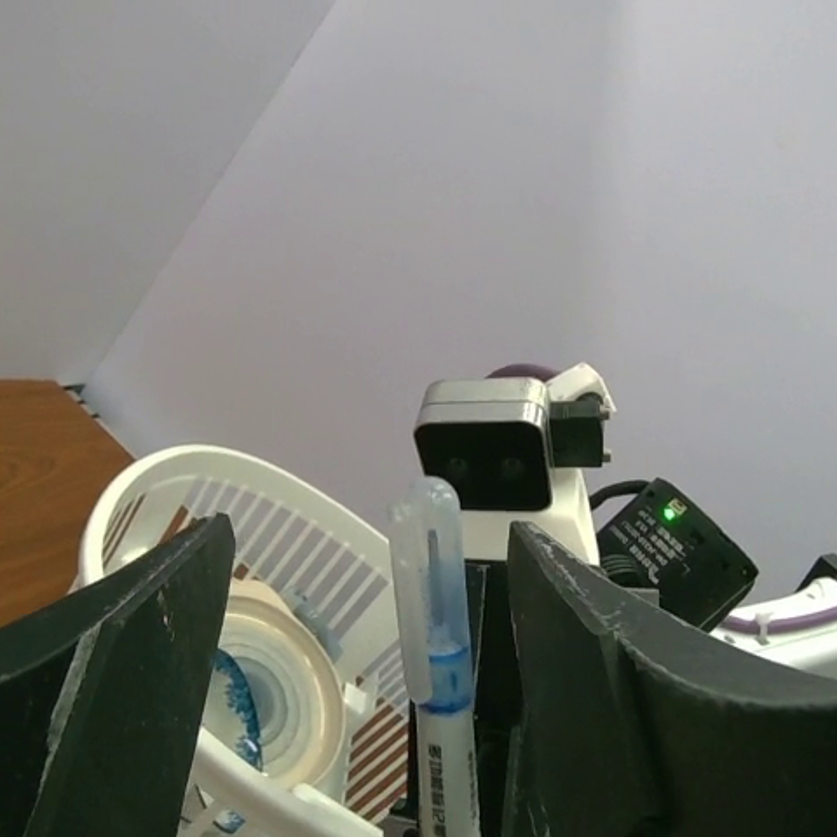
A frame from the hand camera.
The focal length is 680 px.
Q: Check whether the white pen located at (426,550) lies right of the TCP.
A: Yes
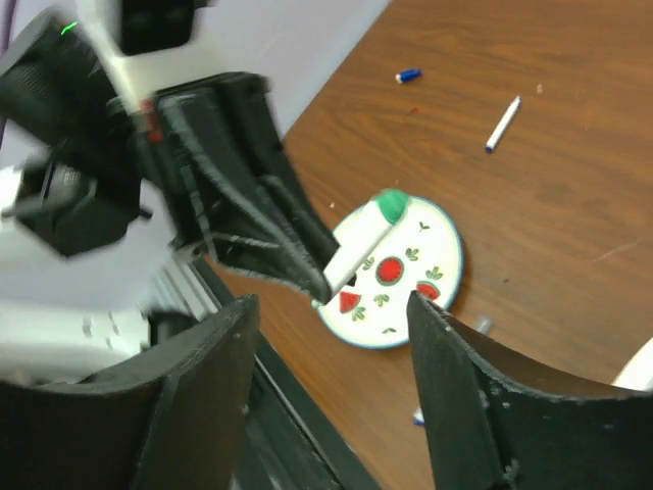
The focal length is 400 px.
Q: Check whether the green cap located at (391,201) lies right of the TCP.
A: Yes
